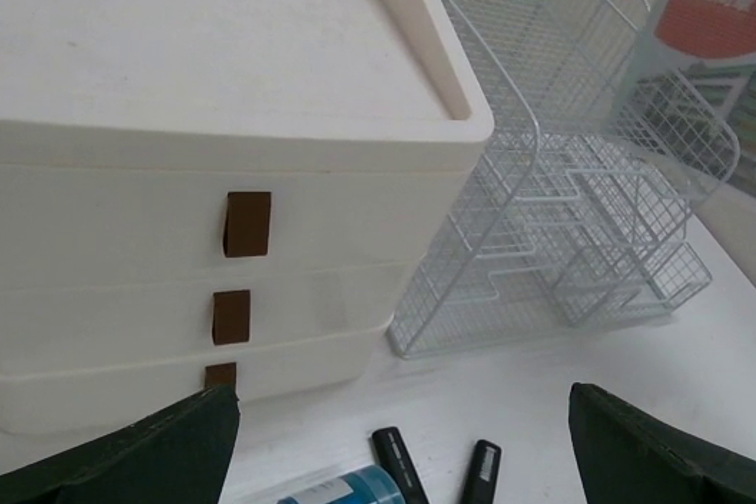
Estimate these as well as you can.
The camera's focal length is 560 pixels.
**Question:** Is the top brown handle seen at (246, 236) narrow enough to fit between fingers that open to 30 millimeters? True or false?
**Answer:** true

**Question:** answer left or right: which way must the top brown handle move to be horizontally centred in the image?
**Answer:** right

